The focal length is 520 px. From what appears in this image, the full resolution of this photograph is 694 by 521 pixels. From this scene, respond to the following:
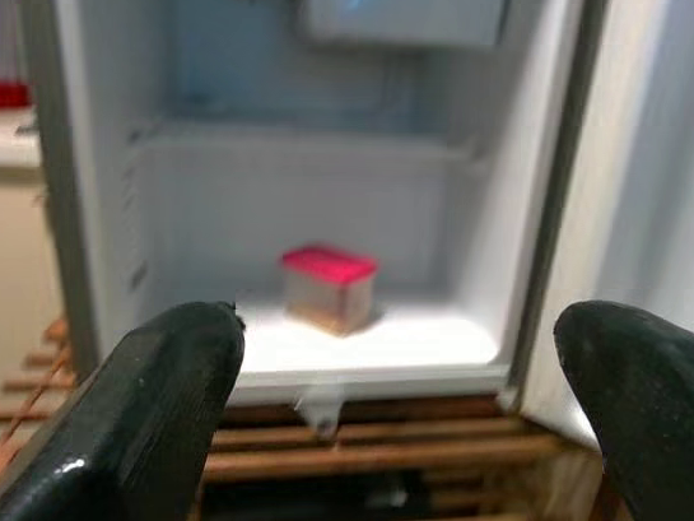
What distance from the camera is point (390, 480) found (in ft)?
1.937

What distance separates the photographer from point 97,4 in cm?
38.6

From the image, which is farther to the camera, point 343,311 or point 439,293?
point 439,293

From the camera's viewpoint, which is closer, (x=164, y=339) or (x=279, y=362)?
(x=164, y=339)

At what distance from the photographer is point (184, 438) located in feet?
0.239

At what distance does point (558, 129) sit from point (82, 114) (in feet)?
1.133

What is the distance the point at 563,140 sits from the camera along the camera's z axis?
0.391m

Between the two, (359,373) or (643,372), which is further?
(359,373)

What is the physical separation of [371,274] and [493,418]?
18.0cm

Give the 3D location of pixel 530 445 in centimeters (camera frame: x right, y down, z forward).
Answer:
(16.6, 16.8, 46.5)

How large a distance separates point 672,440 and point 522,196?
0.396 metres

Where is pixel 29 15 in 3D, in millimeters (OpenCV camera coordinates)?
(-198, -153, 332)

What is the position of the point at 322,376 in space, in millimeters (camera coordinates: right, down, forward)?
(-21, 103, 462)

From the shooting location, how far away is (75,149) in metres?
0.366

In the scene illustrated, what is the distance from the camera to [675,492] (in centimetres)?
6.9

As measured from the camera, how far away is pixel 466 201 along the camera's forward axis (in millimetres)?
546

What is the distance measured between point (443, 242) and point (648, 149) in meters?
0.306

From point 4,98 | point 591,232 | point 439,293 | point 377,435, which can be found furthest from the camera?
point 4,98

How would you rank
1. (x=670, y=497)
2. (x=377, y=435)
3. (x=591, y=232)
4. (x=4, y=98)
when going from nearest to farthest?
(x=670, y=497), (x=591, y=232), (x=377, y=435), (x=4, y=98)

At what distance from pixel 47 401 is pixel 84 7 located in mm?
321

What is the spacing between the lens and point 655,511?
0.074 m

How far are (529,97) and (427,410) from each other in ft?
0.970

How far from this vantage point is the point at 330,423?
17.52 inches
